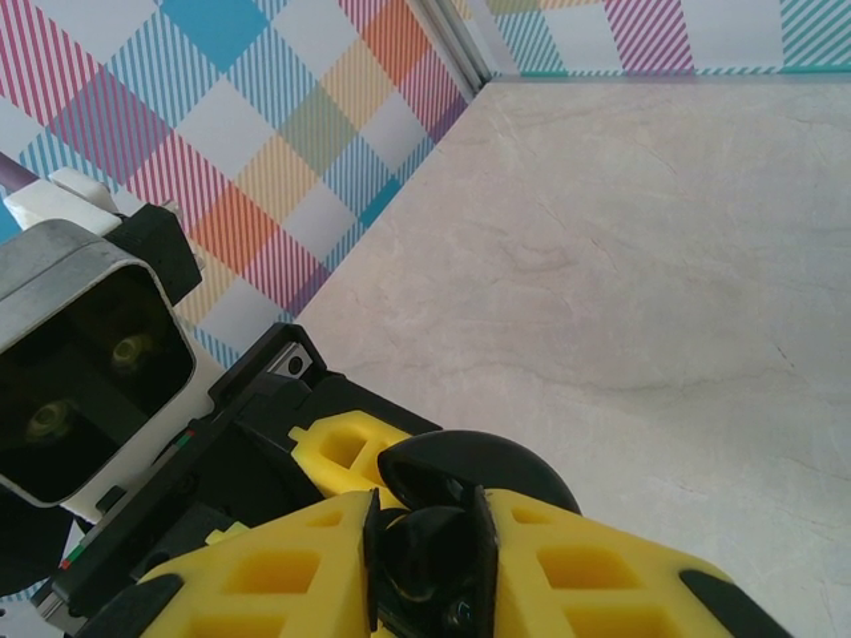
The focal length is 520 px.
- How far are you from the black earbud at (428, 565)? Measure from the fingertips. Tell me briefly.
- Looks like 0.008 m.
